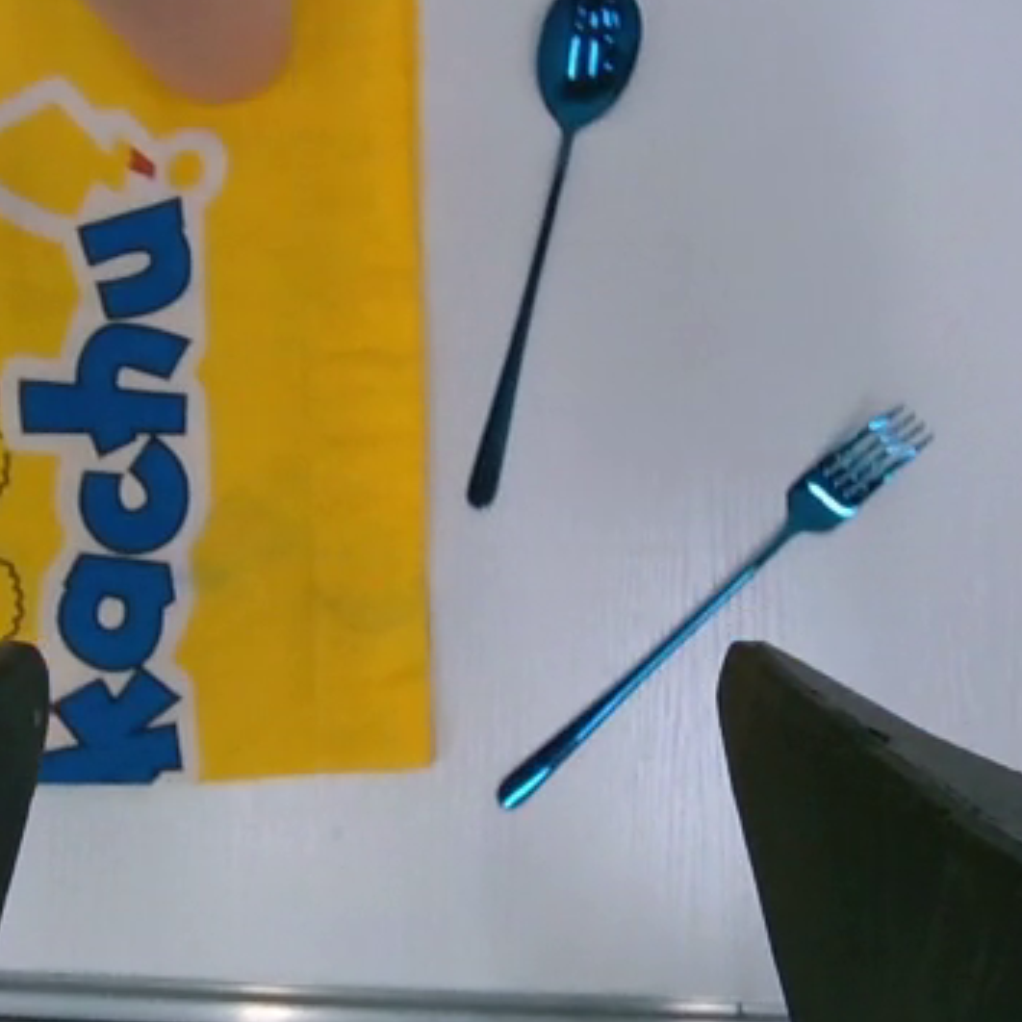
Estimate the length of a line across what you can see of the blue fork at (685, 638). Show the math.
Physical span ≈ 21.4 cm
Endpoints: (521, 803), (911, 414)
Apparent span = √((911 − 521)² + (803 − 414)²) = 551 px
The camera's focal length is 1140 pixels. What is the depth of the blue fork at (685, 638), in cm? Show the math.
Distance = focal length × physical span ÷ apparent span = 1140 × 21.4 ÷ 551 = 44.3 cm
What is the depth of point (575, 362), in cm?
44.6
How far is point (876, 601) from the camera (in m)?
0.437
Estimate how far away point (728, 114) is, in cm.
44.8
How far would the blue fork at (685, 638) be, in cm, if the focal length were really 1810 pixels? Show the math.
Distance = focal length × physical span ÷ apparent span = 1810 × 21.4 ÷ 551 = 70.3 cm
